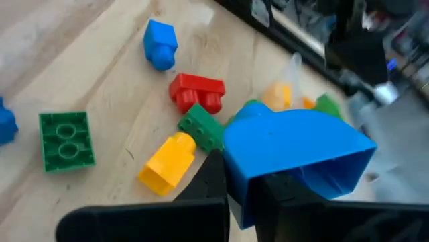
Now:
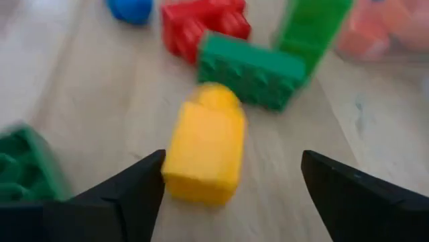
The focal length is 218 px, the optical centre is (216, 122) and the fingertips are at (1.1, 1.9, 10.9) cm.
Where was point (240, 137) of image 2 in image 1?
[187, 165]
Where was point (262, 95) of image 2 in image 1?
[208, 147]
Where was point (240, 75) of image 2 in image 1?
[202, 133]
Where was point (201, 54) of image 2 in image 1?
[187, 114]
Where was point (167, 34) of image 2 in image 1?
[174, 89]
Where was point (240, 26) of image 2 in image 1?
[215, 105]
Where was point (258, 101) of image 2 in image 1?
[205, 149]
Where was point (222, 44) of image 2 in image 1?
[201, 114]
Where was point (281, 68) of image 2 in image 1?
[223, 139]
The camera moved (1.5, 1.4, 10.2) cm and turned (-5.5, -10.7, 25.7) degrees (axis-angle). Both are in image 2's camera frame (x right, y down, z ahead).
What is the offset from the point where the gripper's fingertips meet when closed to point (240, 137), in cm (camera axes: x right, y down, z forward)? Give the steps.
Same point in image 1: (187, 165)
Lens distortion: small
Corrected for the turn = (187, 165) rotated by (5.5, 10.7, -25.7) degrees = (243, 143)
Shift in y = 143 − 137 = 6 px, too small to triangulate
Estimated depth ≈ 9.9 cm
Right of the camera = (x − centre x) × depth / focal length = (240 − 216) × 9.9 / 218 = 1.1 cm
Down from the camera = (y − centre y) × depth / focal length = (137 − 122) × 9.9 / 218 = 0.7 cm
From the fingertips = (right, down, depth) − fingertips = (1.1, 0.7, 9.9) − (1.1, 1.9, 10.9) = (0.0, -1.2, -1.0) cm
Between the fingers? maybe
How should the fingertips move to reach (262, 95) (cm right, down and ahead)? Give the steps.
Same point in image 1: (208, 147)
Lens distortion: small
Corrected for the turn = (208, 147) rotated by (5.5, 10.7, -25.7) degrees = (255, 119)
Shift in y = 119 − 95 = 24 px
Pixels from centre = 119 − 122 = -3 px
Depth = (focal length × move down − pixels from centre × move ahead) / shift = (218 × 1.4 − (-3) × 10.2) / 24 = (305.2 − (-30.6)) / 24 = 335.8 / 24 = 14.0 cm
Right of the camera = (x − centre x) × depth / focal length = (262 − 216) × 14.0 / 218 = 3.0 cm
Down from the camera = (y − centre y) × depth / focal length = (95 − 122) × 14.0 / 218 = -1.7 cm
From the fingertips = (right, down, depth) − fingertips = (3.0, -1.7, 14.0) − (1.1, 1.9, 10.9) = (1.9, -3.6, 3.1) cm
Between the fingers? no
